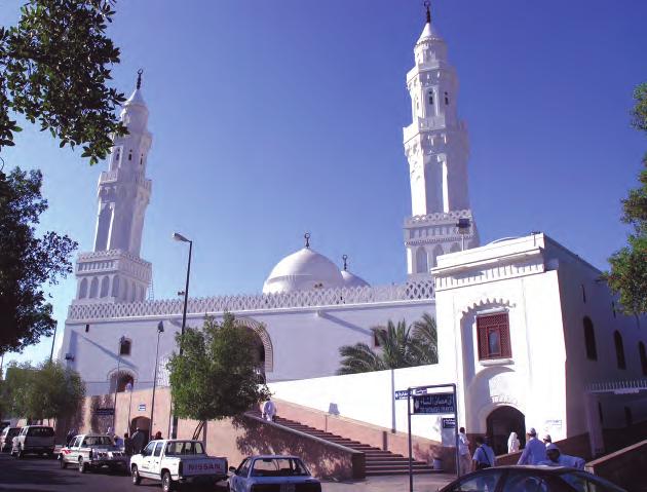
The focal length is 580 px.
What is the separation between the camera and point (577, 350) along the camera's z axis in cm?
1522

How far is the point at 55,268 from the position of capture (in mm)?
16375

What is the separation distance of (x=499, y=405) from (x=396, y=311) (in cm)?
1072

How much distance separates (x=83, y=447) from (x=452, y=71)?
26680 mm

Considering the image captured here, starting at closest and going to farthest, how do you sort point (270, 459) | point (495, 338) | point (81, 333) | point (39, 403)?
point (270, 459) → point (495, 338) → point (39, 403) → point (81, 333)

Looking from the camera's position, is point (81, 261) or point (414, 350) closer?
point (414, 350)

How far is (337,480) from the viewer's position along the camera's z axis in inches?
543

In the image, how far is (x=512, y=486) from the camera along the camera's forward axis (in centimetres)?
567

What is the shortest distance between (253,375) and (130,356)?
15.5 metres

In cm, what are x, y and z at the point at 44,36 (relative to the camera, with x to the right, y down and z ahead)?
(-339, -254, 705)

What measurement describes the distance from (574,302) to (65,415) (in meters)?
23.8

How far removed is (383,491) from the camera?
11859 mm

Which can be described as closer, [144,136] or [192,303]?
[192,303]

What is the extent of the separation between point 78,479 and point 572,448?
12120 millimetres

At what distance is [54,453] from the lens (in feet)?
77.8

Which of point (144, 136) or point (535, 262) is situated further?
point (144, 136)

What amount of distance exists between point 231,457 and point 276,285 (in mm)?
16049

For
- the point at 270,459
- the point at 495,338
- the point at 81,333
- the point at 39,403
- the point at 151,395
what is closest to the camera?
the point at 270,459

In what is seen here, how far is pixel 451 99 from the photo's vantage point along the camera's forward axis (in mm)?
32719

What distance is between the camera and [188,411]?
16.3 m

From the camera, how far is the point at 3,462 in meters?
18.6

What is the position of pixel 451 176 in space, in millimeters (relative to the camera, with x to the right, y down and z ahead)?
(6856, -3744, 31109)

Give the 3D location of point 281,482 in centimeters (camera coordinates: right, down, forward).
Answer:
(-65, 369, 907)
